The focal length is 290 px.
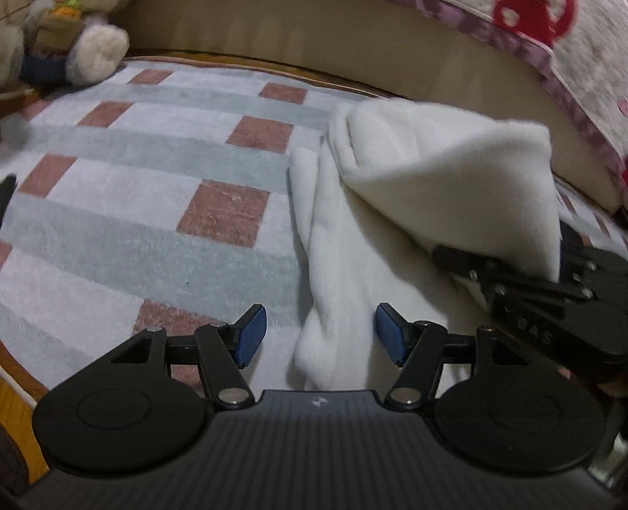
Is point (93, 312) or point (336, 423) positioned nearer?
point (336, 423)

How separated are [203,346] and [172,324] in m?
0.119

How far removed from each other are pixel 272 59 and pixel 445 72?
1.107 ft

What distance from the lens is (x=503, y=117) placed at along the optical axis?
0.488 metres

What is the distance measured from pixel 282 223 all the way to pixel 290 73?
37.0 centimetres

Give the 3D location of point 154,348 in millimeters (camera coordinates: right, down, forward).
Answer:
(-52, 33, 79)

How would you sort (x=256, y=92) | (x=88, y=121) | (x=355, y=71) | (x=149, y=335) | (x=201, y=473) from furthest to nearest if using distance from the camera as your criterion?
(x=355, y=71) → (x=256, y=92) → (x=88, y=121) → (x=149, y=335) → (x=201, y=473)

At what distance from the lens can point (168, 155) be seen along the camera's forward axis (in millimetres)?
276

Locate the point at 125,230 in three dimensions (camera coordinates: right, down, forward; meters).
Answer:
(-0.164, -0.012, 0.212)

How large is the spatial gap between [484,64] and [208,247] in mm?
566

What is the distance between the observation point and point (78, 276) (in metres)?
0.176

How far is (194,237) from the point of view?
0.737 feet

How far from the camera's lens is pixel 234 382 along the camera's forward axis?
0.067 m

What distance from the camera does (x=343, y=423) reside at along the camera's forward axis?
5.4cm

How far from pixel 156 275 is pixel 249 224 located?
89 mm

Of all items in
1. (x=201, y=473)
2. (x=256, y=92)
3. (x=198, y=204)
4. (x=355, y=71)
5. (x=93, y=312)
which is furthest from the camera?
(x=355, y=71)

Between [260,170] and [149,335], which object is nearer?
[149,335]

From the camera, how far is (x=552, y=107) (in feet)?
1.396

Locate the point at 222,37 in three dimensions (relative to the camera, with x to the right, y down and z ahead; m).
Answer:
(-0.192, -0.417, 0.462)

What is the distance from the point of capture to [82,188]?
225 millimetres

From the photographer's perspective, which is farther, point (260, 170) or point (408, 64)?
point (408, 64)

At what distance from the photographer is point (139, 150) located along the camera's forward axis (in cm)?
27.2

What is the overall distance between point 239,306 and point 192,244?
66 mm
